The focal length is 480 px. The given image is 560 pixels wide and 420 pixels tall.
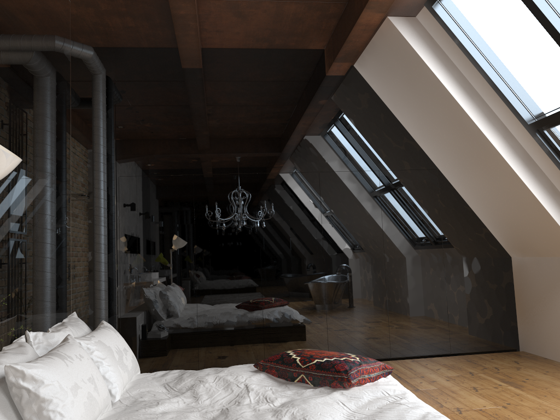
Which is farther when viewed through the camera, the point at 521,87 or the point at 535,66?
the point at 521,87

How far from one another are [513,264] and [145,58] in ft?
14.9

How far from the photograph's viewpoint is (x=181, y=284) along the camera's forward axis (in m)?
4.89

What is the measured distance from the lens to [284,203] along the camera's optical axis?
5097 millimetres

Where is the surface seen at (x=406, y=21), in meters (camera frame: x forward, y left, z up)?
(4.28, -1.11, 1.67)

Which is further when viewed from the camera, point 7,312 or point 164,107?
point 164,107

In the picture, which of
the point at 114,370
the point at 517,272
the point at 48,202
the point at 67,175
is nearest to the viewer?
the point at 114,370

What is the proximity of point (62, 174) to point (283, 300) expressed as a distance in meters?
2.44

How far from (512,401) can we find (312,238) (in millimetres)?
2343

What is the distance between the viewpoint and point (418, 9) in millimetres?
4168

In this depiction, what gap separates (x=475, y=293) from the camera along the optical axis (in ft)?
17.2

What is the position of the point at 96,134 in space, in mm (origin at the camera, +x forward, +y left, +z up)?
(4689, 1774, 727)

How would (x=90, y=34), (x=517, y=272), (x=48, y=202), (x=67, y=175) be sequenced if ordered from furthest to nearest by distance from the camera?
(x=517, y=272) > (x=90, y=34) > (x=67, y=175) > (x=48, y=202)

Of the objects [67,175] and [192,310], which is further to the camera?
[192,310]

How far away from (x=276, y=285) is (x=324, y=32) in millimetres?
2629

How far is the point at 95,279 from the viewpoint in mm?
4557

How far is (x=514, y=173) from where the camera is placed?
14.1 feet

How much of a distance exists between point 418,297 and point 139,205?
10.1 feet

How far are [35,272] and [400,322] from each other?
3.55m

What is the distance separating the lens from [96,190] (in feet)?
15.2

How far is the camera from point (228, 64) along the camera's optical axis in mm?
5173

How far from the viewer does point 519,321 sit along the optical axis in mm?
5234

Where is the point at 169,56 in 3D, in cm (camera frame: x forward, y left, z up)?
(510, 116, 161)
